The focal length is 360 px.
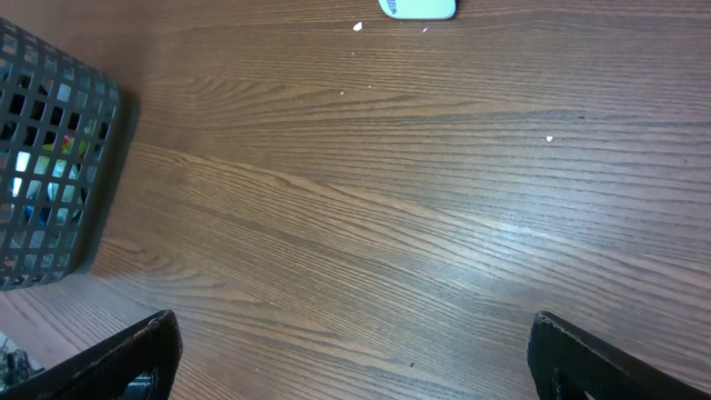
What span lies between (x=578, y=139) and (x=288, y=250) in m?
0.337

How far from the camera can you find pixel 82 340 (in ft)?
1.971

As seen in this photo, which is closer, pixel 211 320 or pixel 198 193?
pixel 211 320

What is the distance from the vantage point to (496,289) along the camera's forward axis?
0.346 meters

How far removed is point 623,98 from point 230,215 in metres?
0.468

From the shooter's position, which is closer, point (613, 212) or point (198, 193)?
point (613, 212)

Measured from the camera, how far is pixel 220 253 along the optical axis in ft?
1.640

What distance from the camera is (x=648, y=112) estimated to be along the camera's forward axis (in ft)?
1.035

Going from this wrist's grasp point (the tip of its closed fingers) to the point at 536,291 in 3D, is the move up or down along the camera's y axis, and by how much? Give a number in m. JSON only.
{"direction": "down", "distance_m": 0.051}

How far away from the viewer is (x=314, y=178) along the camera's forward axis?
453 mm

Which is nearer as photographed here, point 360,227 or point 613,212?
point 613,212

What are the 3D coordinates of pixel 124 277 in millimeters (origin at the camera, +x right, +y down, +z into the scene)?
(-368, 128, 579)

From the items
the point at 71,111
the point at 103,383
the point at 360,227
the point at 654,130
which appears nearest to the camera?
the point at 103,383

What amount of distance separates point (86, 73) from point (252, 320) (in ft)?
1.483

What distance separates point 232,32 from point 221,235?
316 mm

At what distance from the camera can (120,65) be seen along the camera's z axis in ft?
2.235

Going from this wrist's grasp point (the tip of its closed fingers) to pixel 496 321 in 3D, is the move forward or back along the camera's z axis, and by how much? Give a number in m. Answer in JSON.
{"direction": "forward", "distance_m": 0.246}

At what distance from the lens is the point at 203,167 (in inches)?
21.29

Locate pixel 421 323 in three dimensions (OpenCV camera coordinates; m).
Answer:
(0.071, 0.129, 0.370)

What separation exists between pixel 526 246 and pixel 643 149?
129 mm

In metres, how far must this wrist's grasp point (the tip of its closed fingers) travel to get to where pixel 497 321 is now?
0.293

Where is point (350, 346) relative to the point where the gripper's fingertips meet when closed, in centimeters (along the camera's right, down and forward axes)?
(-0.2, 12.9, 30.4)

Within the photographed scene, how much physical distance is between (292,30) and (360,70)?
13.6cm

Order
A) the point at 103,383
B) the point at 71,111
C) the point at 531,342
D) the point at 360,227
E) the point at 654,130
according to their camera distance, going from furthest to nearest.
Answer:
the point at 71,111 → the point at 360,227 → the point at 654,130 → the point at 531,342 → the point at 103,383

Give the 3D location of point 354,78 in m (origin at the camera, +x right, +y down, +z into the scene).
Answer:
(0.003, -0.150, 0.451)

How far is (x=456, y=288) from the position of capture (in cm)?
36.1

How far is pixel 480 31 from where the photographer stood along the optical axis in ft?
1.284
